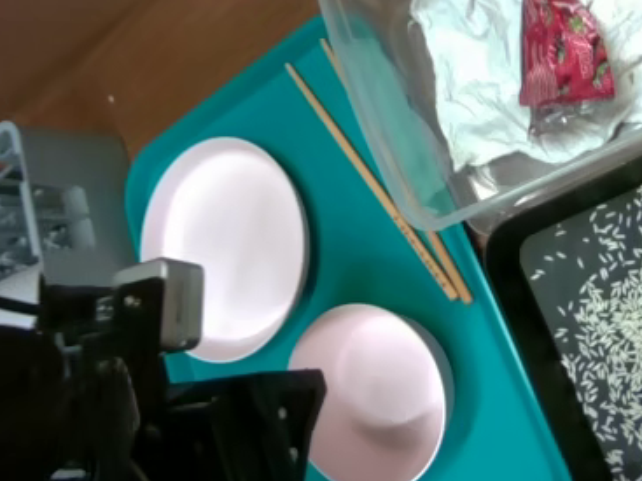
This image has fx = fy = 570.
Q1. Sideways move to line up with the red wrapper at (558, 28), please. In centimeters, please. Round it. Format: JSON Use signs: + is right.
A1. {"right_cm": 9}

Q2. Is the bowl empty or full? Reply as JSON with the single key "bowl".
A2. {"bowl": "empty"}

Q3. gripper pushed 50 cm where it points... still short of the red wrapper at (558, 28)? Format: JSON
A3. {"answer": false}

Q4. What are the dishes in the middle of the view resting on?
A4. They are resting on a teal tray on a brown surface.

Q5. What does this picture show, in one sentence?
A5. A dark robot gripper is over a teal tray holding a pale plate, a bowl and a pair of chopsticks, beside a clear container with crumpled white paper and a red wrapper, and a black tray of scattered white grains.

